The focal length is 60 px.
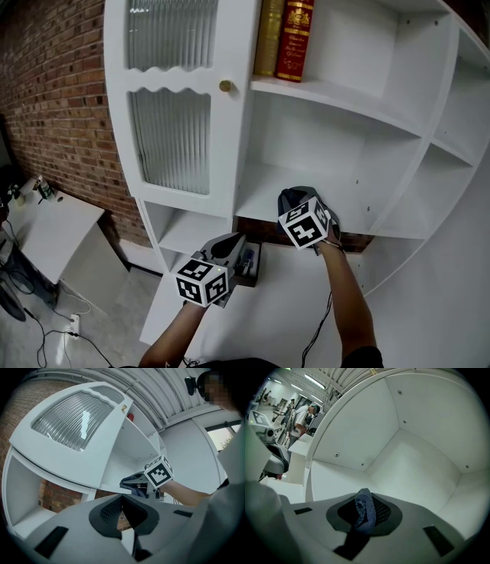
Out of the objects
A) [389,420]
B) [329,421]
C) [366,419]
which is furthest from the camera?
[389,420]

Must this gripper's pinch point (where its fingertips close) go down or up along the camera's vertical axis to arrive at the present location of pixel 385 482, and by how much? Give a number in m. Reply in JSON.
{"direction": "down", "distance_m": 0.026}

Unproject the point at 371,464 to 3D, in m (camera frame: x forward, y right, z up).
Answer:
(0.302, 0.025, 0.004)

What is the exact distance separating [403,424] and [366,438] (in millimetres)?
199

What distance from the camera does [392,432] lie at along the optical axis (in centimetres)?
24.7

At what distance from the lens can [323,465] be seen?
0.435 ft

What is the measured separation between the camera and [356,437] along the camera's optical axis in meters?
0.158

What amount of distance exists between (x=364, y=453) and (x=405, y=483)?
0.203 m

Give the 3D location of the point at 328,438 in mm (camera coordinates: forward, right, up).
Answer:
(112, -90, 63)

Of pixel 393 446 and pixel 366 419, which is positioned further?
pixel 393 446

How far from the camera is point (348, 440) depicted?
0.149m

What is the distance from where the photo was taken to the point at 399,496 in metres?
0.203

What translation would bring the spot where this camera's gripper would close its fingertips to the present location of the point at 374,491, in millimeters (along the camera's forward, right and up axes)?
(101, 34, -49)

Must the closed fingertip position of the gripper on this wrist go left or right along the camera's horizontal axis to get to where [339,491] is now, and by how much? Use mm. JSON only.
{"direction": "left", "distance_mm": 54}

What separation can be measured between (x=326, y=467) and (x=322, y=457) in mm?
30

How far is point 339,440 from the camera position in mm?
134

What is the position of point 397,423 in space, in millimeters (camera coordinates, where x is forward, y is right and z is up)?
(225, 149, 200)

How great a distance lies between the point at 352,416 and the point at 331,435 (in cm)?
6.6

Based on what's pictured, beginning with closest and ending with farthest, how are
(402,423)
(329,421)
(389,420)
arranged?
(329,421) → (389,420) → (402,423)

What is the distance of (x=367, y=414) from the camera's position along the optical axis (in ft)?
0.420

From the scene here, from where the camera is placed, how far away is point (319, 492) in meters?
0.080

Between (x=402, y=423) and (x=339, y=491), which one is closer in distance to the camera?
(x=339, y=491)

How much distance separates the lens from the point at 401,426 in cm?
23.2

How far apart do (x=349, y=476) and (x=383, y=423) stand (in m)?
0.224

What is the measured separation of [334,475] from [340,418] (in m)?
0.139

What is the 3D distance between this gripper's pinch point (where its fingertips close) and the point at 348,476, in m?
0.091

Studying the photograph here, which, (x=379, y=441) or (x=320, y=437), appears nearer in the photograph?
(x=320, y=437)
